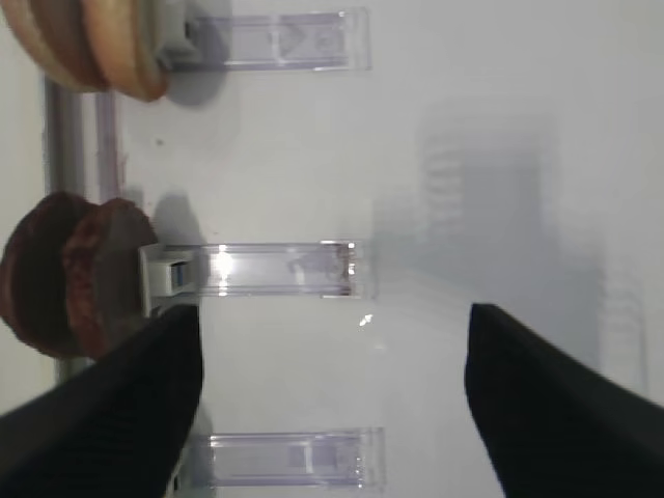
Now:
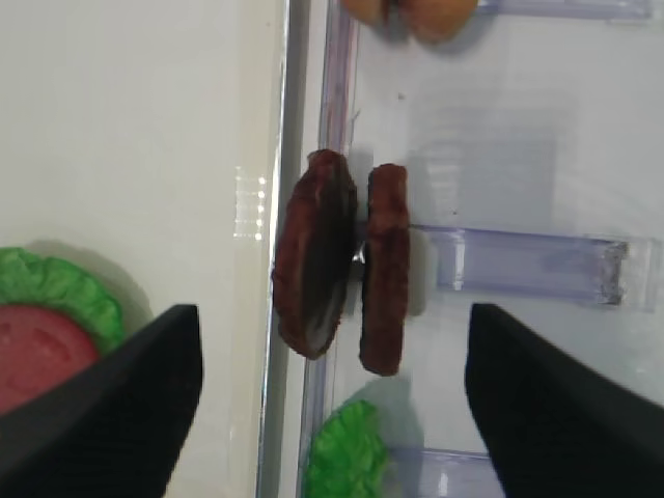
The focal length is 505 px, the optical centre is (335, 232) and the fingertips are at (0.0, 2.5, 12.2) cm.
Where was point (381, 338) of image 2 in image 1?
[84, 333]
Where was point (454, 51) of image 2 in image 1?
[198, 103]
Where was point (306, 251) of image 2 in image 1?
[15, 271]
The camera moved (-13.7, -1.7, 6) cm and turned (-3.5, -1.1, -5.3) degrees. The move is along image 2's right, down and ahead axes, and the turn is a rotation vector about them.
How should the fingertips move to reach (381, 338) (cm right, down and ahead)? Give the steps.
Match in image 1: (84, 333)
Lens distortion: small
With the camera's turn undone = (84, 333) rotated by (3.5, 1.1, 5.3) degrees = (91, 278)
Shift in x = 91 - 381 = -290 px
Pixels from centre = 91 - 335 = -244 px
Depth = (focal length × move right - pixels from centre × move ahead) / shift = (505 × (-13.7) - (-244) × 6) / (-290) = (-6918.5 - (-1464)) / (-290) = -5454.5 / (-290) = 18.8 cm
Right of the camera = (x - centre x) × depth / focal length = (381 - 335) × 18.8 / 505 = 1.7 cm
Down from the camera = (y - centre y) × depth / focal length = (338 - 232) × 18.8 / 505 = 3.9 cm
From the fingertips = (right, down, depth) - fingertips = (1.7, 3.9, 18.8) - (0.0, 2.5, 12.2) = (1.7, 1.4, 6.6) cm
Between the fingers? no
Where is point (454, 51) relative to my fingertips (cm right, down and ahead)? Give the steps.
Match in image 1: (198, 103)
Lens distortion: small
With the camera's turn undone = (198, 103) rotated by (3.5, 1.1, 5.3) degrees = (220, 58)
Shift in x = 220 - 454 = -234 px
Pixels from centre = 220 - 335 = -115 px
Depth = (focal length × move right - pixels from centre × move ahead) / shift = (505 × (-13.7) - (-115) × 6) / (-234) = (-6918.5 - (-690)) / (-234) = -6228.5 / (-234) = 26.6 cm
Right of the camera = (x - centre x) × depth / focal length = (454 - 335) × 26.6 / 505 = 6.3 cm
Down from the camera = (y - centre y) × depth / focal length = (51 - 232) × 26.6 / 505 = -9.5 cm
From the fingertips = (right, down, depth) - fingertips = (6.3, -9.5, 26.6) - (0.0, 2.5, 12.2) = (6.3, -12.0, 14.4) cm
Between the fingers? no
